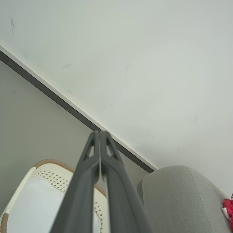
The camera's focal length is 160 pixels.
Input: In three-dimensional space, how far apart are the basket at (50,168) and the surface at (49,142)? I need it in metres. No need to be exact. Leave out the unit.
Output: 0.22
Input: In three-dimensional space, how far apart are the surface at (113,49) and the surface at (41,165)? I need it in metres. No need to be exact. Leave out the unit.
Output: 0.52
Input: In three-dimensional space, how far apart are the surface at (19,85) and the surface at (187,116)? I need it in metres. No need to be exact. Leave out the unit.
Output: 0.81
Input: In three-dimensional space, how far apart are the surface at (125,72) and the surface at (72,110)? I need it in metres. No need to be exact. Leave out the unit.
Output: 0.33
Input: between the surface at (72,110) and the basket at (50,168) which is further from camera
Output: surface at (72,110)
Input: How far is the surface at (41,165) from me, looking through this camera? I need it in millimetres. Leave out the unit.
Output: 378
